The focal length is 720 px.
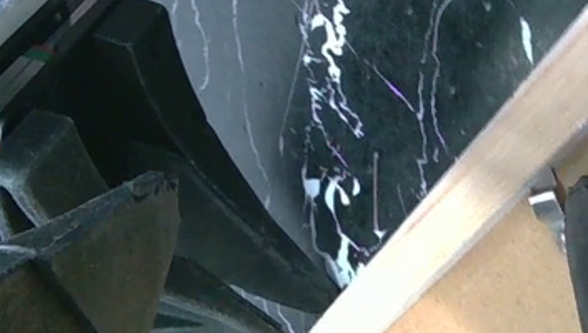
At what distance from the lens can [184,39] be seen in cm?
29.2

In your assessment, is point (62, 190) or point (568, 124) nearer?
point (568, 124)

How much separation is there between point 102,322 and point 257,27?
14.8 cm

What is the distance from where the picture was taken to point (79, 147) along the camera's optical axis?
0.187 metres

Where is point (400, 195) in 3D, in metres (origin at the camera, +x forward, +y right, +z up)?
(0.213, 0.032, -0.009)

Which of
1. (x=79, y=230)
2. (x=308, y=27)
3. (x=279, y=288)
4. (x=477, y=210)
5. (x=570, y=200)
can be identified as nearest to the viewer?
(x=79, y=230)

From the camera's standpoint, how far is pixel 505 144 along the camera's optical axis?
159 mm

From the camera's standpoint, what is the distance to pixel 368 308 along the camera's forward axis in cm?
22.5

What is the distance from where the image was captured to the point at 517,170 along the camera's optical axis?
0.520 feet

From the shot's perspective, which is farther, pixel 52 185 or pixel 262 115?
pixel 262 115

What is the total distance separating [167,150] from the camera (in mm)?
224

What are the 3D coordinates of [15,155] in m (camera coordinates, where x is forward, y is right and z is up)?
(0.174, -0.062, 0.003)

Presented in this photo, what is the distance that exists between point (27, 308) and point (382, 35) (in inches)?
5.06

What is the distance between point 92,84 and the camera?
210 mm

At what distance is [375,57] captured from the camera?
0.204 m

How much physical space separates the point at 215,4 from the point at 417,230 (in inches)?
4.75

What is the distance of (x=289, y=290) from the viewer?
25.4 cm

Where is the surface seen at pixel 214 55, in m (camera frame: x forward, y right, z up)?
(0.277, -0.029, 0.042)

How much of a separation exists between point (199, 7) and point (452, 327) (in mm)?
152

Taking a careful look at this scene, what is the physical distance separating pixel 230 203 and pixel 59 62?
69 mm

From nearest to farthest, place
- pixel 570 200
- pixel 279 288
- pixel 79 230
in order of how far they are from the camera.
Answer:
1. pixel 79 230
2. pixel 570 200
3. pixel 279 288

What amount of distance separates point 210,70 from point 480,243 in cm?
14.3

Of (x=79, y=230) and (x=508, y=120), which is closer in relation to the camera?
(x=79, y=230)
